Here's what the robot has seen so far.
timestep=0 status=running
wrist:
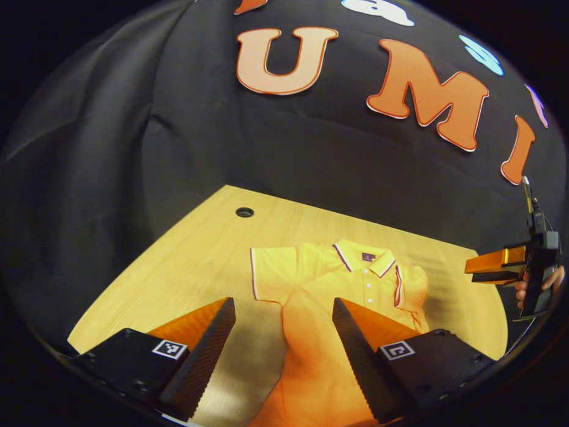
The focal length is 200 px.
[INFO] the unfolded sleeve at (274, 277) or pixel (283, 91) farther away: Pixel (283, 91)
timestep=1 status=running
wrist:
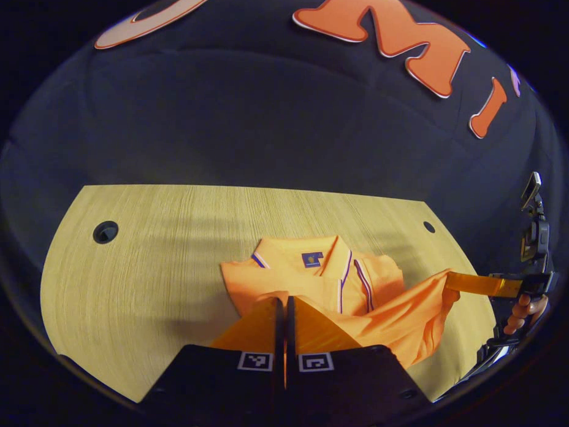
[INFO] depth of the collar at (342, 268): 32.5 cm
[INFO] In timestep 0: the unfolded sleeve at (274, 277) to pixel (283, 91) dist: 55.7 cm
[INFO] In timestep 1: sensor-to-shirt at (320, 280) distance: 29.6 cm
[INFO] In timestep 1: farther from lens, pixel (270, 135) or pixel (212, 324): Pixel (270, 135)
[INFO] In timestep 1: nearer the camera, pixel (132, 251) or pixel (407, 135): Pixel (132, 251)
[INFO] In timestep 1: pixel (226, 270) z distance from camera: 27.7 cm
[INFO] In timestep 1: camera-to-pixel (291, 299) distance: 12.7 cm
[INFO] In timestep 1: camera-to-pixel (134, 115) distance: 22.5 cm
